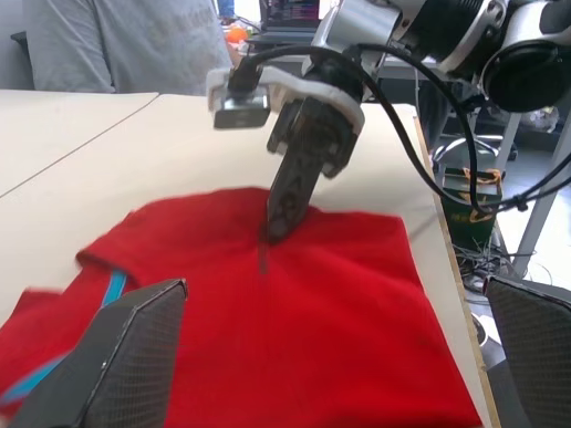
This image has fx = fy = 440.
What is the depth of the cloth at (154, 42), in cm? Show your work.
Actual span: about 37.5 cm
Opposite edges: (28, 42), (225, 42)
Apparent span = 225 - 28 = 197 px
Distance from the camera = focal length * actual span / apparent span = 440 * 37.5 / 197 = 83.8 cm
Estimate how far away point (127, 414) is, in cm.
6.5
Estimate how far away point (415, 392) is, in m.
0.196
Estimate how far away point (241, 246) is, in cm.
30.4
